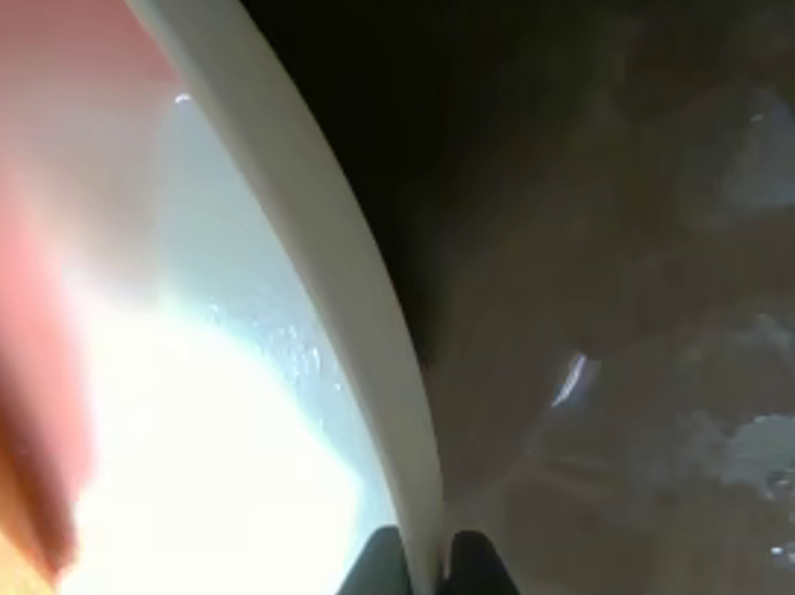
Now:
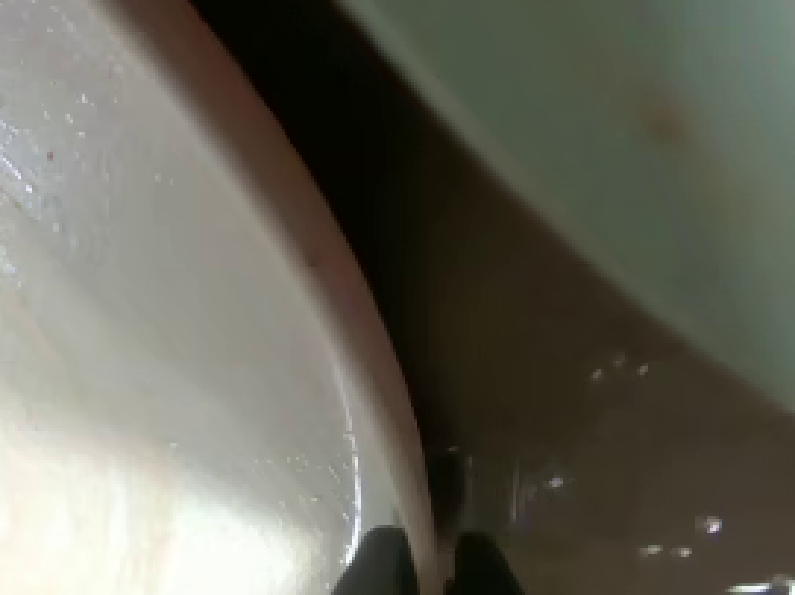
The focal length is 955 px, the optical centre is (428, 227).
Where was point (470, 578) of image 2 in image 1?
on the gripper
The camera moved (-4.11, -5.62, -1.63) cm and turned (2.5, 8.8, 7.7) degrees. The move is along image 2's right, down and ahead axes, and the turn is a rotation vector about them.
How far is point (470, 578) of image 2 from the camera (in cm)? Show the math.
Same point in image 1: it moves with the camera, so can't triangulate
Estimated depth: about 8.0 cm
